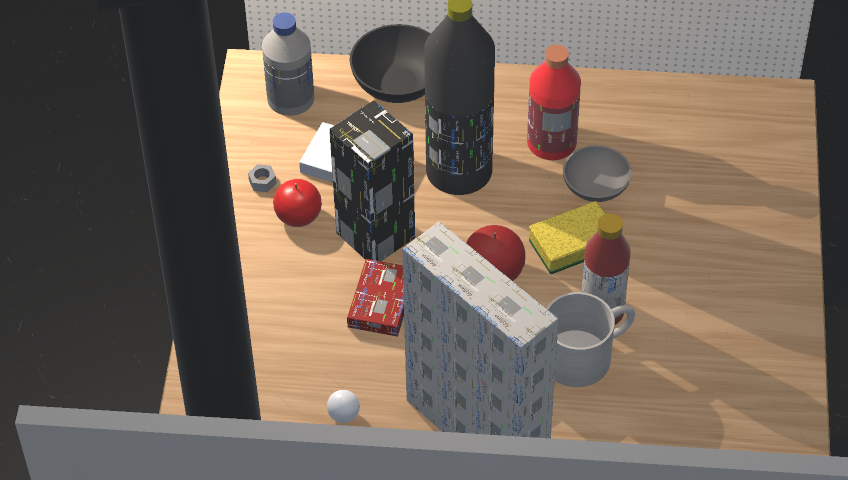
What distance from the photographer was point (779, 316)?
2.712 m

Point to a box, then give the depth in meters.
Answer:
[378,299], 2.709 meters

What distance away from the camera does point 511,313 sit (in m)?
2.346

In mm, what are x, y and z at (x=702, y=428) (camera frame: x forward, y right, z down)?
(2610, 336, 227)

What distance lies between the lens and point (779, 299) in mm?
2729

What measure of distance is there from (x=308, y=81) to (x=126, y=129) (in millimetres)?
1145

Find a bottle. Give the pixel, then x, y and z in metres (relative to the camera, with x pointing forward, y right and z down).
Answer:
(459, 102), at (2.697, 0.044, -0.171)

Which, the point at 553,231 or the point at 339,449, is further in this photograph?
the point at 553,231

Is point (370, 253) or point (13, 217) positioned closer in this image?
point (370, 253)

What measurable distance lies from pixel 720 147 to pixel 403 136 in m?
0.491

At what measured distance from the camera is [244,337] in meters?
2.258

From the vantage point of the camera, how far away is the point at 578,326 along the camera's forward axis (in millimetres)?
2690

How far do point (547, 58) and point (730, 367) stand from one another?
0.455 m

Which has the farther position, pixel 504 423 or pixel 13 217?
pixel 13 217

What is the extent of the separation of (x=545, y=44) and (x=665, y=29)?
181mm

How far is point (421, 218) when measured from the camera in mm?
2816

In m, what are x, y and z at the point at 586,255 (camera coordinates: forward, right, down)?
(2.621, 0.197, 0.019)

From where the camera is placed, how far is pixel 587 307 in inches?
104.56

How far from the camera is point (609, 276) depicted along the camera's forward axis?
8.598ft
